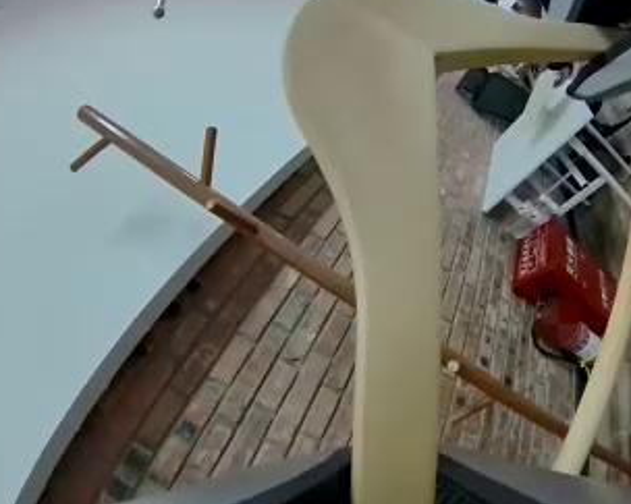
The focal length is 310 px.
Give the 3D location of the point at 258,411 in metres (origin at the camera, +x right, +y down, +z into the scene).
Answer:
(-0.129, 0.331, 0.610)

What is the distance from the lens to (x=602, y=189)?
144.1 cm

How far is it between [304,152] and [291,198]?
0.138 metres

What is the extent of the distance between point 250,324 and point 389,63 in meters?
0.674

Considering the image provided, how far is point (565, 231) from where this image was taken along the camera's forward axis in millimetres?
1043

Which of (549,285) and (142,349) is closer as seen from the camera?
(142,349)

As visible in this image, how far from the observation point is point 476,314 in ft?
3.008

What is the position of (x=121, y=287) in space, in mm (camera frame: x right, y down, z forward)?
(-354, 55, 541)

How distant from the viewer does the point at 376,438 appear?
7.4 cm

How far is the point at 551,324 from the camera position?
875 mm

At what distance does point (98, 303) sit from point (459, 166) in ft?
4.750

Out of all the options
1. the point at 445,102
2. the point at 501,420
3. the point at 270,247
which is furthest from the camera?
the point at 445,102

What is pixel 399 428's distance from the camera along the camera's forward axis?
7.4cm

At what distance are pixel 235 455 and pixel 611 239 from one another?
1.863 meters

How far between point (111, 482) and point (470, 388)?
892mm

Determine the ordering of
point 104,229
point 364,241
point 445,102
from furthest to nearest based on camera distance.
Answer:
1. point 445,102
2. point 104,229
3. point 364,241

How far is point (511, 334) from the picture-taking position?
2.991 feet

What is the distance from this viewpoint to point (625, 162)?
4.172ft

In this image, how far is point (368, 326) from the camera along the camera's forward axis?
84 mm

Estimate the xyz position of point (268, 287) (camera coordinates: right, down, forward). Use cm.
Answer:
(-11.6, 8.6, 77.9)

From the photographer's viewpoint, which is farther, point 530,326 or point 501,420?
point 530,326

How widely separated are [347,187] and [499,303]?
1.101 m

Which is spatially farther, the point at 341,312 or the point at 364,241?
the point at 341,312
